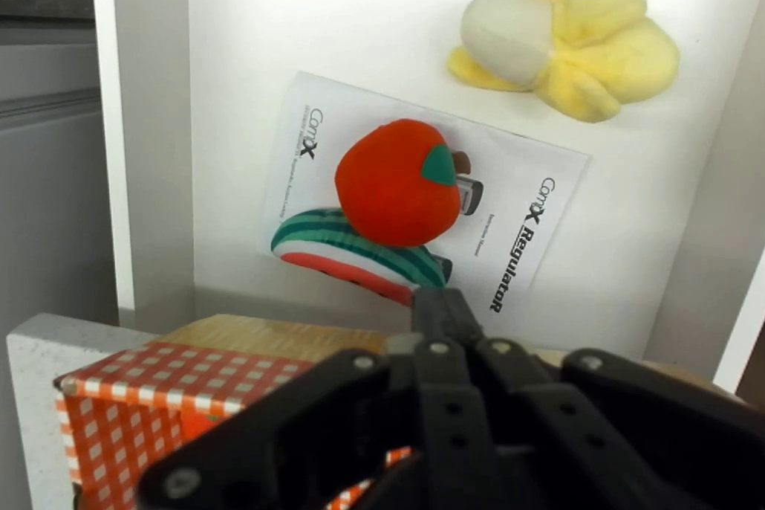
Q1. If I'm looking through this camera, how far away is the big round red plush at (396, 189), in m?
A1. 0.325 m.

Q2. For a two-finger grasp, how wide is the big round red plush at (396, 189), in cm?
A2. 7.3 cm.

